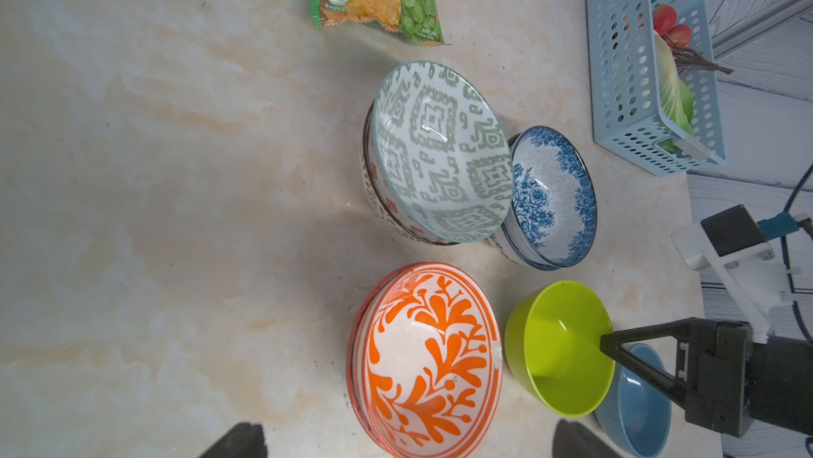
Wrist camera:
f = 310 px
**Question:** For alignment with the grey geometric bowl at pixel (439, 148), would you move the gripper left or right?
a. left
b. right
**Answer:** b. right

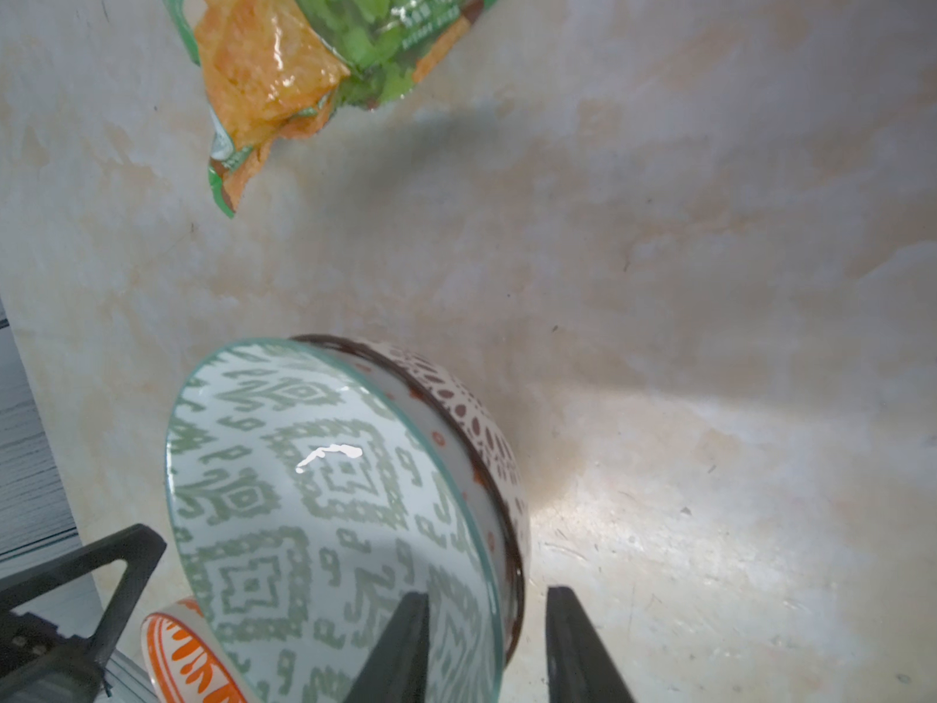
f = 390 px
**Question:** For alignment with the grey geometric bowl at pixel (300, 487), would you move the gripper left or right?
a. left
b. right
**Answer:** a. left

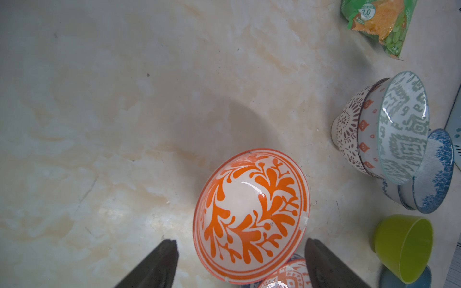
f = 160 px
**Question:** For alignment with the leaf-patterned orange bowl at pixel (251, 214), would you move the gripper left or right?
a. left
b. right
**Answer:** b. right

